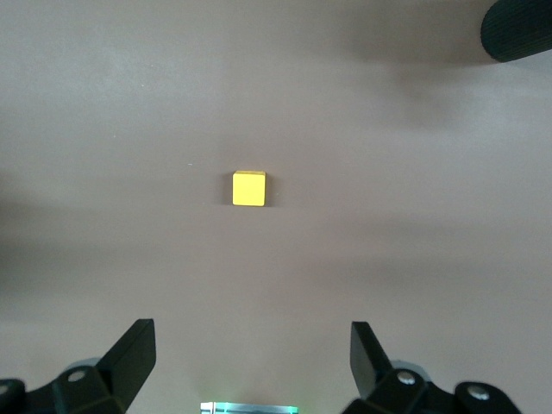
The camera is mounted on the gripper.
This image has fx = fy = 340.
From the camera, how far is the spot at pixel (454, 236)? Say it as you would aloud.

Sixty centimetres

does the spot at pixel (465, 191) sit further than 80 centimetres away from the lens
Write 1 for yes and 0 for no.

0

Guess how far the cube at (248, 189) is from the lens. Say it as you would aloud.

Fifty-two centimetres

